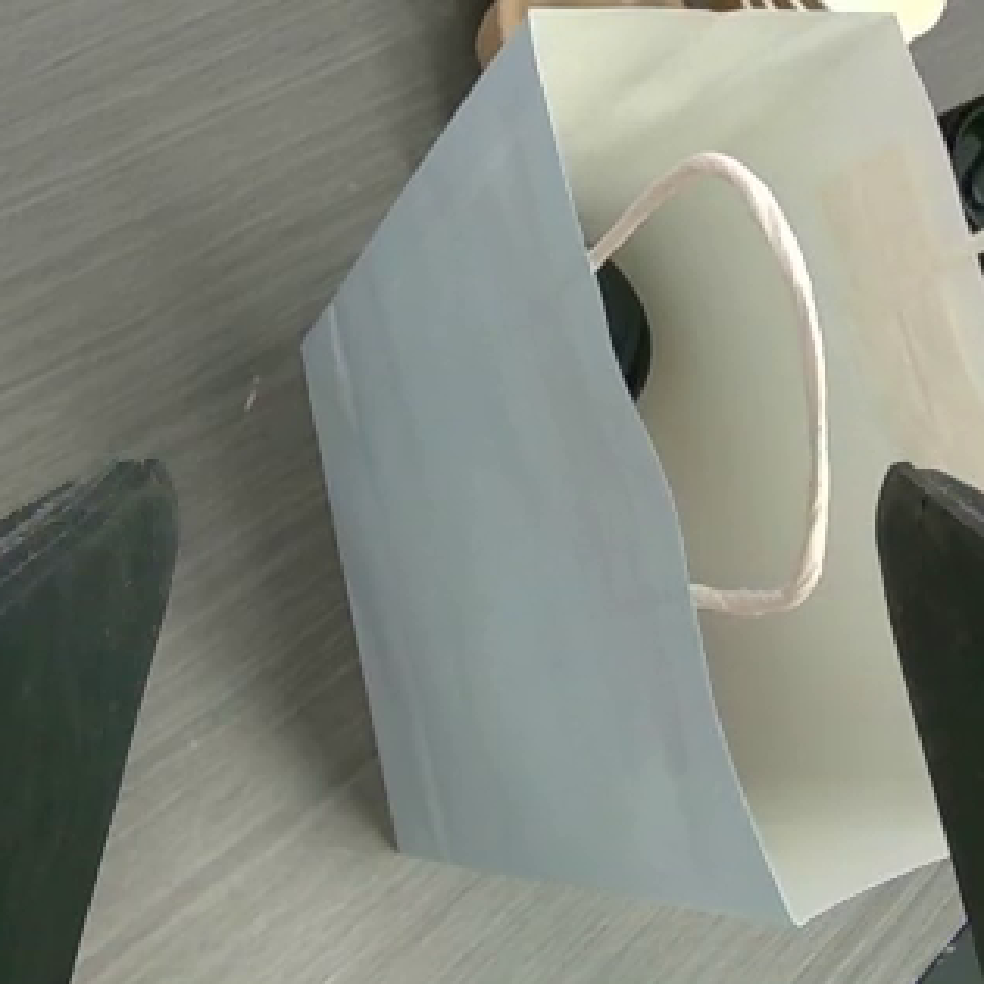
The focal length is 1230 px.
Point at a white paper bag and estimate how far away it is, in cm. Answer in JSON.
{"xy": [598, 732], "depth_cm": 30.4}
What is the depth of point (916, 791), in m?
0.33
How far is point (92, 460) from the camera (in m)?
0.47
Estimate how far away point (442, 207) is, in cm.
35.2
